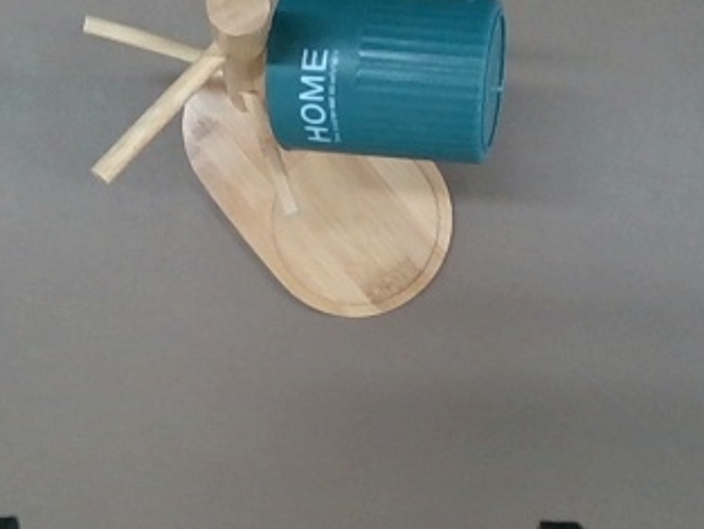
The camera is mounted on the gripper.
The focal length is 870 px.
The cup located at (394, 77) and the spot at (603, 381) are 37cm apart.
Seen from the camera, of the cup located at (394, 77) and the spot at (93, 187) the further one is the spot at (93, 187).
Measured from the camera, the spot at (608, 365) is 66cm away.
